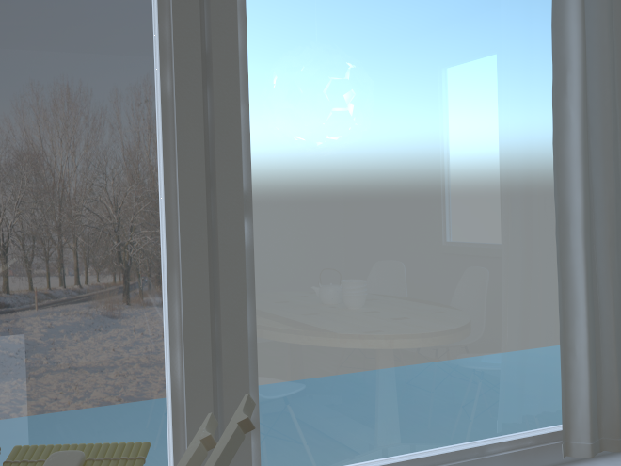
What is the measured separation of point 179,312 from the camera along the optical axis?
6.39ft

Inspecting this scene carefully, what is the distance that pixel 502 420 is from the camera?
2.33 m

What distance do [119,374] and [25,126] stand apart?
1.90 ft

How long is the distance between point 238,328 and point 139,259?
0.28 meters

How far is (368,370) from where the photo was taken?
2.16m

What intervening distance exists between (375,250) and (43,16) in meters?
0.96

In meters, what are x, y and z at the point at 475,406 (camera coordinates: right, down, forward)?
(0.46, 0.48, 2.29)

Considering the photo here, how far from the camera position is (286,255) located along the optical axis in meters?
2.06

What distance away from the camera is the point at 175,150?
193cm

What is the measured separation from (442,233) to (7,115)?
1112 mm

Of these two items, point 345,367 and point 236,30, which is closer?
point 236,30

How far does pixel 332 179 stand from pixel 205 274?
16.1 inches

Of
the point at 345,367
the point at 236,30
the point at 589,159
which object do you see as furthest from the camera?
the point at 589,159

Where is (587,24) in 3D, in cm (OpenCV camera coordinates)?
(77, -58, 227)

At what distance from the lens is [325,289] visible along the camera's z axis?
2106 mm

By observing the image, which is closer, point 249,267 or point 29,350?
point 29,350

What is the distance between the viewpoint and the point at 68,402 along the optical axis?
187 cm

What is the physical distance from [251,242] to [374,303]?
0.38 meters

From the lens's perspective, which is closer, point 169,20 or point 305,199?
point 169,20

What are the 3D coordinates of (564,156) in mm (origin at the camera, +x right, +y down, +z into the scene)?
(697, -210, 2244)

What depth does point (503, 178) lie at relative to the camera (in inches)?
91.2

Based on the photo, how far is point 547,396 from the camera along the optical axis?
2.39 metres

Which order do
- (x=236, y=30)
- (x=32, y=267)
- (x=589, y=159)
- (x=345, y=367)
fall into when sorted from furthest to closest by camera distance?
(x=589, y=159) > (x=345, y=367) > (x=236, y=30) > (x=32, y=267)
